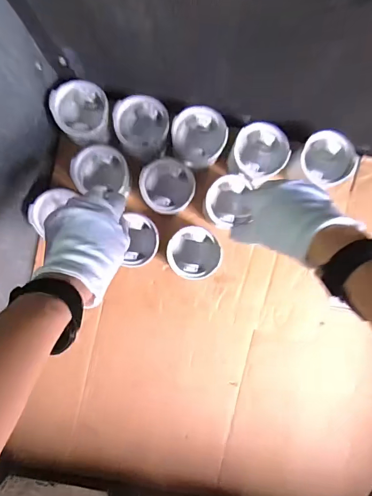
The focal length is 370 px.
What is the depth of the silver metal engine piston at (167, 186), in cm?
62.2
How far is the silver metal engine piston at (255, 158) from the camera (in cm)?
61.4
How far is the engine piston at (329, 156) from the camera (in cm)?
62.5
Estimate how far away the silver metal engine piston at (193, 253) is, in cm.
63.4
